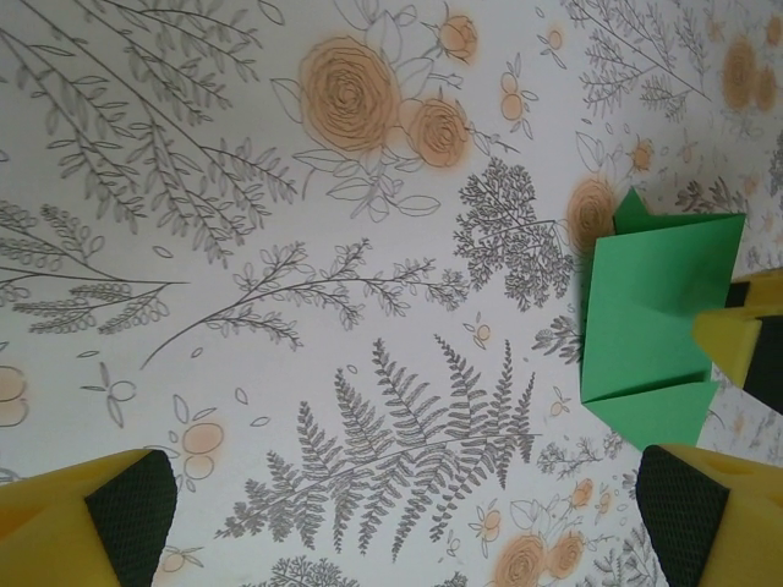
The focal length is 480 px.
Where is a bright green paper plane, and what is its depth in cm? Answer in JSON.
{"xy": [662, 272], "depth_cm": 25.2}
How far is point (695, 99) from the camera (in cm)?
29.0
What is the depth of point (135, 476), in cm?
8.2
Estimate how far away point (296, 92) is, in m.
0.161
